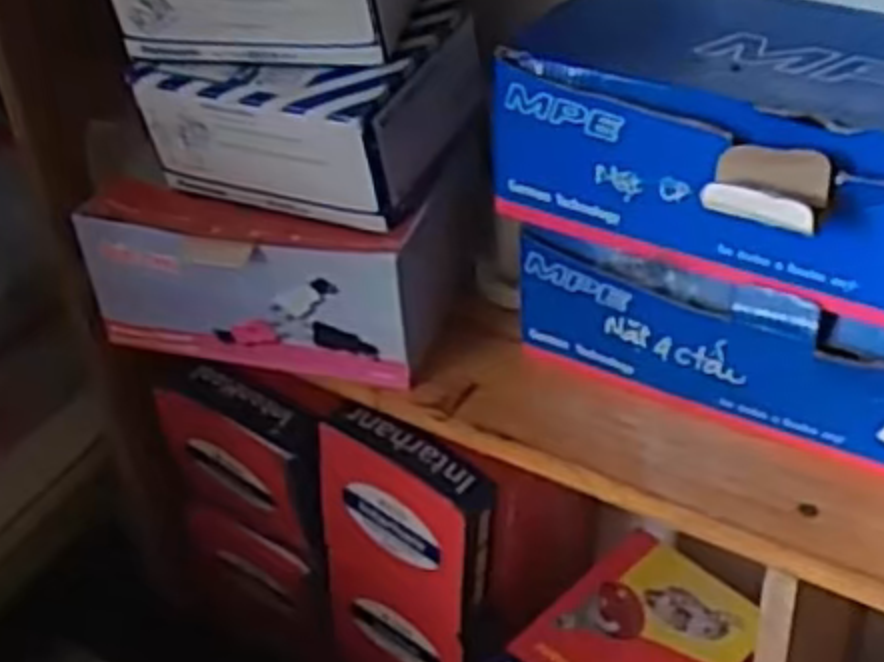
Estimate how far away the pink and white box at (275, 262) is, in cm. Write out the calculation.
Edge pixels: (81, 252), (485, 203)
Physical size ≈ 22.7 cm
Size in the image = √((485 − 81)² + (252 − 203)²) = 407 px
Focal length ≈ 1190 px
Depth = focal length × physical size / size in the image = 1190 × 22.7 / 407 = 66.4 cm
